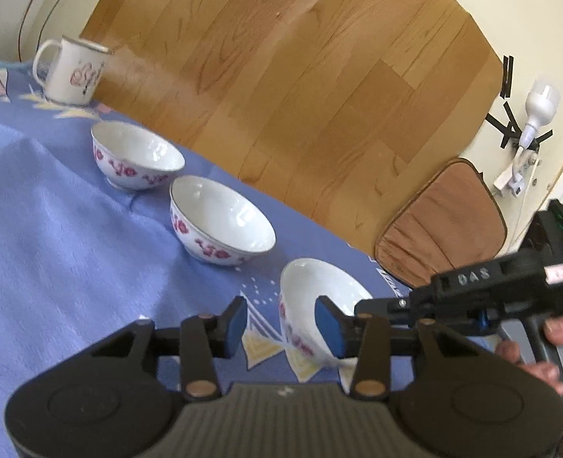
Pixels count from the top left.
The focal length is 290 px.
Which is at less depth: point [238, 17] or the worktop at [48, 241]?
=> worktop at [48, 241]
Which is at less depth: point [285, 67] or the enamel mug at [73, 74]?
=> enamel mug at [73, 74]
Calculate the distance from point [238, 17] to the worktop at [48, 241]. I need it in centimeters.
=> 42.0
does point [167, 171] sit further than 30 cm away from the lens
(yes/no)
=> no
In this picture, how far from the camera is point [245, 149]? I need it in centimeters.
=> 45.7
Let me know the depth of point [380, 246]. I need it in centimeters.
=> 55.4
